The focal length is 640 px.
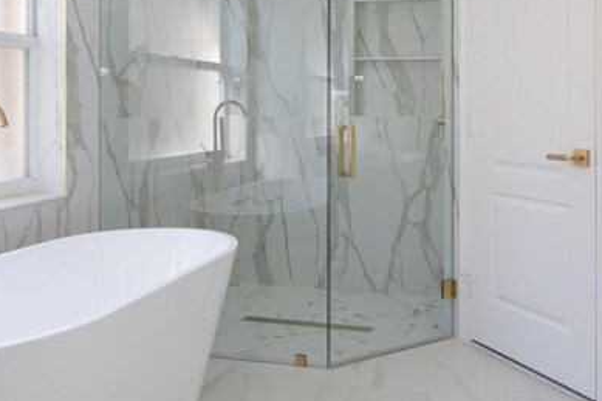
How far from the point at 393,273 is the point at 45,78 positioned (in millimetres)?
1932

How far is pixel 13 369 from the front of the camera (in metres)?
1.44

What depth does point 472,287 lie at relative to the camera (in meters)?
3.09

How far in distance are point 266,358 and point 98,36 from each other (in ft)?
5.56

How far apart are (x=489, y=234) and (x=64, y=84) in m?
2.05

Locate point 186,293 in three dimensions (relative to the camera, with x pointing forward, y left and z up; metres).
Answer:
(2.06, 0.36, -0.29)

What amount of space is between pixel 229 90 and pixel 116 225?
87 cm

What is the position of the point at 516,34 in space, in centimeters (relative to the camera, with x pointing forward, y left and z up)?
(270, -93, 72)

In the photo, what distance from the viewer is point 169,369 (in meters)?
2.08

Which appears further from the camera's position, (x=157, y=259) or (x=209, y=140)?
(x=209, y=140)

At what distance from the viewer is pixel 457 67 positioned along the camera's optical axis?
3060 millimetres

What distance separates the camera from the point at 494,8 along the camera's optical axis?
281cm

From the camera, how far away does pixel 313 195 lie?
322 cm

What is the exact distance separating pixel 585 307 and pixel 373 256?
1.11 metres

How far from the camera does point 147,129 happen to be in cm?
316

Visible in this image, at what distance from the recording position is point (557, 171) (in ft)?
8.40

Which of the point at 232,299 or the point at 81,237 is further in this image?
the point at 232,299

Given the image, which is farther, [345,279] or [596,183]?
[345,279]

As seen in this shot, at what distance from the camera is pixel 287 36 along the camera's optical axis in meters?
3.19

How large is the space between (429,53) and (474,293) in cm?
121

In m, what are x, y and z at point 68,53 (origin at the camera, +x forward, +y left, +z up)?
(2.83, 1.04, 0.66)
